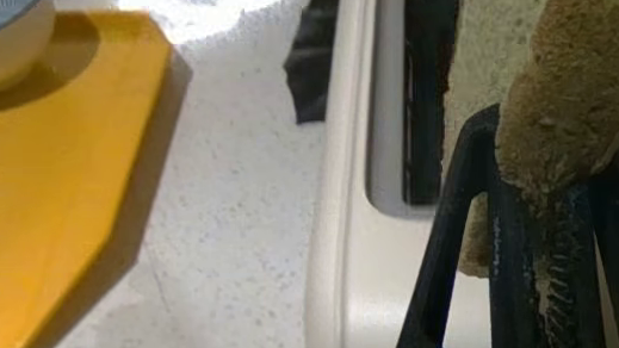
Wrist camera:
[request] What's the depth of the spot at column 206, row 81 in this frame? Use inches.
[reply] roughly 21.8 in
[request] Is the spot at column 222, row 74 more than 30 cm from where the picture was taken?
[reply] yes
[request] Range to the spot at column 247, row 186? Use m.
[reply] roughly 0.475 m
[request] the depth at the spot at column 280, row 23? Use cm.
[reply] roughly 59.4 cm
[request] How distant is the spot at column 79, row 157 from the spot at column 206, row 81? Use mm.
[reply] roughly 99 mm
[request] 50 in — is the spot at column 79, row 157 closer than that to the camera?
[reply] yes
